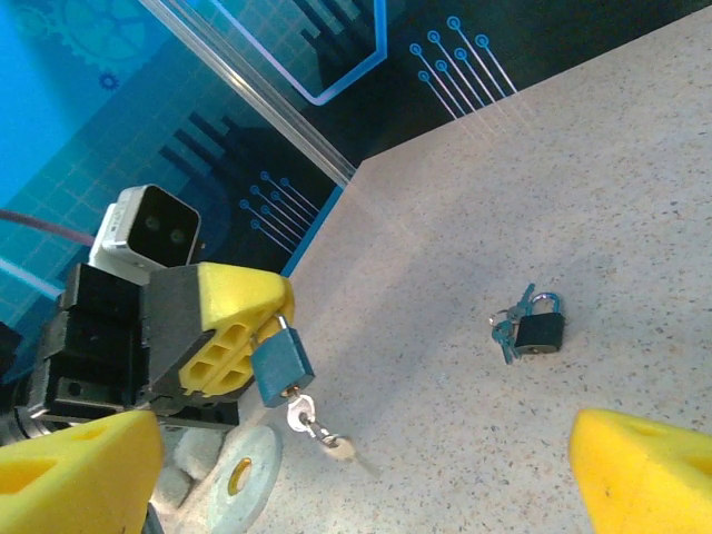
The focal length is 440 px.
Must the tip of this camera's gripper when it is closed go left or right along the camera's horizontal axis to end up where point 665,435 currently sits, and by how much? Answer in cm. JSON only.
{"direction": "right", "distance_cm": 5.3}

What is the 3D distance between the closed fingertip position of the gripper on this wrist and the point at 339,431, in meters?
0.357

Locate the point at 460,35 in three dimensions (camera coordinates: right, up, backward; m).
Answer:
(0.134, 0.310, -0.566)

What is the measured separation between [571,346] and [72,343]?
0.970 ft

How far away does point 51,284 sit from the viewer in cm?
65.8

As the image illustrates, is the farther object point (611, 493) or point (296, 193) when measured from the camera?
point (296, 193)

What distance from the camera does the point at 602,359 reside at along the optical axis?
279 millimetres

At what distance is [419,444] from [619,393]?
152mm

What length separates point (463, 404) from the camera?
1.110 feet

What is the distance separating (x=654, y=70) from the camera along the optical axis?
1.358ft

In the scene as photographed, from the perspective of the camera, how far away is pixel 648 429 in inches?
3.09

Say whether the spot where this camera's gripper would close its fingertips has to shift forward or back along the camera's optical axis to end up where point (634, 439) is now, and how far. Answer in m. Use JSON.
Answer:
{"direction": "back", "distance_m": 0.019}

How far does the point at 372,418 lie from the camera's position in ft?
1.325

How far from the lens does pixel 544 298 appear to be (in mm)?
342

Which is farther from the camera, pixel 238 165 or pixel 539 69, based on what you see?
pixel 238 165

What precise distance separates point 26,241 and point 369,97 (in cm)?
58.4

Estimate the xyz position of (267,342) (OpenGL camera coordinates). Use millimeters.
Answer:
(-39, -30, -187)

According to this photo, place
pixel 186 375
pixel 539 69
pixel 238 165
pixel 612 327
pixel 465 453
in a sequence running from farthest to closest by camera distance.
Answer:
pixel 238 165
pixel 539 69
pixel 465 453
pixel 612 327
pixel 186 375

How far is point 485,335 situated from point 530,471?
0.119 metres

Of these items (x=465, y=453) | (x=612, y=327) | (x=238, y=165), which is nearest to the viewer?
(x=612, y=327)

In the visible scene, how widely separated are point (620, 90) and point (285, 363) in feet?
1.462

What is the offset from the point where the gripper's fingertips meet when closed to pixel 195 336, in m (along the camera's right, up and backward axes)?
(-0.069, 0.008, -0.087)

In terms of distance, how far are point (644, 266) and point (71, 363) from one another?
1.125 feet

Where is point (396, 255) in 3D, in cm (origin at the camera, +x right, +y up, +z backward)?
(5.0, 2.1, -55.8)

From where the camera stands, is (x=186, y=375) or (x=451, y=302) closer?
(x=186, y=375)

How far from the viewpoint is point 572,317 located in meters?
0.315

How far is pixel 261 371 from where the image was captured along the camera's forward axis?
7.22 inches
